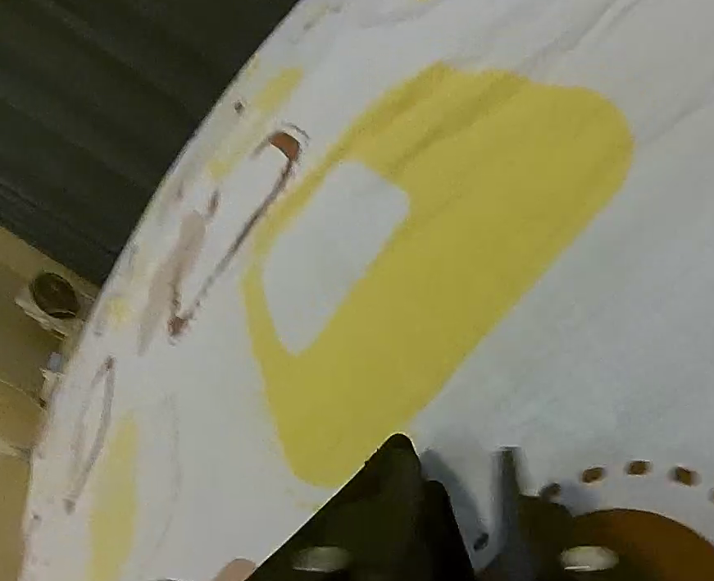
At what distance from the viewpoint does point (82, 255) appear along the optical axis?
2988mm

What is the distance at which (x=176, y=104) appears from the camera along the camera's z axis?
8.938 feet

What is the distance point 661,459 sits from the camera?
0.096 m

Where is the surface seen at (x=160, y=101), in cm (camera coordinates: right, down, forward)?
(-120.6, -112.1, 269.1)

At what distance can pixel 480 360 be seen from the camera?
0.512 ft

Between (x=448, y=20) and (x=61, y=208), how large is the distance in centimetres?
321.1

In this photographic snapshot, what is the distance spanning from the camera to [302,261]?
30.0 centimetres

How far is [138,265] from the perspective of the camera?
1.012 m

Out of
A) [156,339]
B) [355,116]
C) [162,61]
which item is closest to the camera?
[355,116]

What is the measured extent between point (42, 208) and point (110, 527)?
10.027 ft

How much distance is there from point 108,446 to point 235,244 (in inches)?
13.43

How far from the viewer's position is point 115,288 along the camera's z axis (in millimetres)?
1215

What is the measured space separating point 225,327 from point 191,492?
0.122m

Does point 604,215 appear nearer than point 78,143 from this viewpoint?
Yes

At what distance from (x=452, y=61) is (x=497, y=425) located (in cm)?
23.1

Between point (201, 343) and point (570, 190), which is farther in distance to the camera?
point (201, 343)

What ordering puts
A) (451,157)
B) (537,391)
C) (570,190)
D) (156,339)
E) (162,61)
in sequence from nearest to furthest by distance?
(537,391)
(570,190)
(451,157)
(156,339)
(162,61)

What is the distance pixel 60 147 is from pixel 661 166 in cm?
330.5

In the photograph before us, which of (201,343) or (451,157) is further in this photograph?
(201,343)

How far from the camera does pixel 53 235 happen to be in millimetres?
2873

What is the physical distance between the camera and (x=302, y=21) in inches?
38.64

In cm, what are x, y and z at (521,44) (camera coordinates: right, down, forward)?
(7.9, -13.0, 23.0)

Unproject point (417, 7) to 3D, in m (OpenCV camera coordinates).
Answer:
(0.043, -0.256, 0.401)
